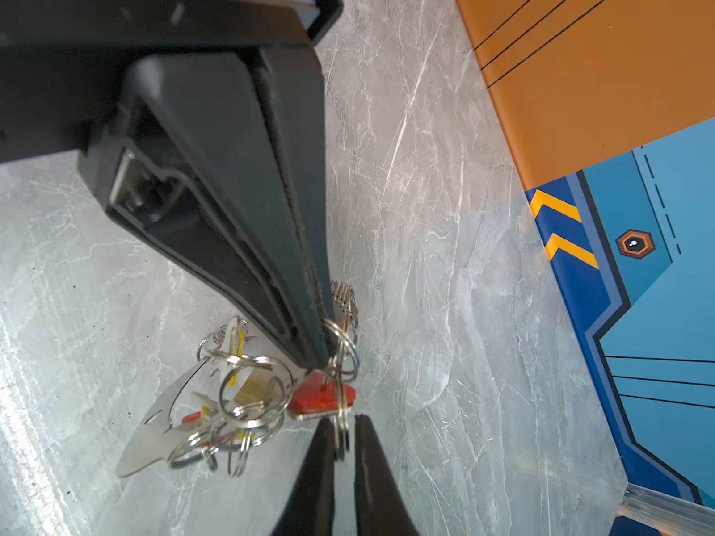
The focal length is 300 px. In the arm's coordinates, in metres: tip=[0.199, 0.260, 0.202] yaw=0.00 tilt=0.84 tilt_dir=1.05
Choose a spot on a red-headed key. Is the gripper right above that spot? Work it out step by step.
Red-headed key: pixel (320, 397)
Where the gripper would land: (341, 430)
Offset right in the image ≈ -0.006 m
Offset up in the image ≈ 0.009 m
Image right, in the arm's axes = (cos(yaw), sin(yaw)) = (cos(0.00), sin(0.00)) = (1.000, 0.000)
Image up, in the arm's axes = (-sin(yaw), cos(yaw)) = (0.000, 1.000)
Move = offset right · image right + offset up · image up = -0.006 · (1.000, 0.000) + 0.009 · (0.000, 1.000) = (-0.006, 0.009) m
Target = tip + move = (0.199, 0.260) + (-0.006, 0.009) = (0.193, 0.269) m
Length of the move = √((-0.006)² + 0.009²) = 0.011 m
Lined up (within 0.02 m)? 0.011 < 0.02, so yes
